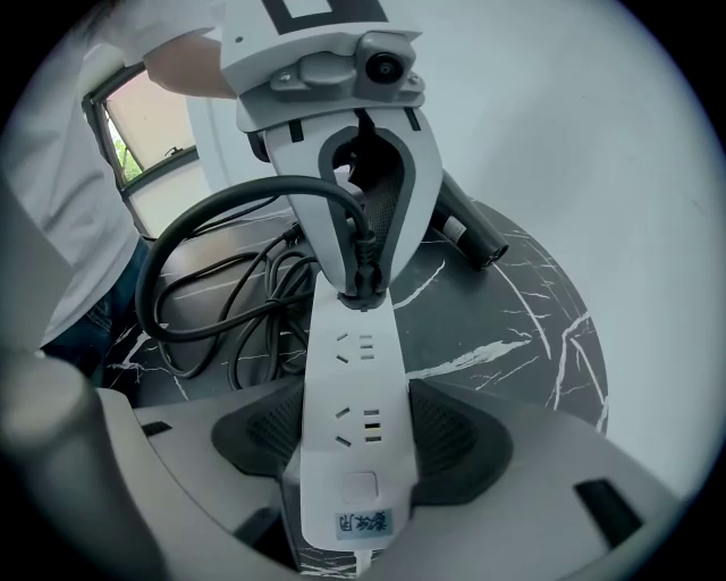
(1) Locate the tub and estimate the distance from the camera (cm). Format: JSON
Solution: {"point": null, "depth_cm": null}
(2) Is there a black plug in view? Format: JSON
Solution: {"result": true}
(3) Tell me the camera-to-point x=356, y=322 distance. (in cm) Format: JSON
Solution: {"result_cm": 10.1}
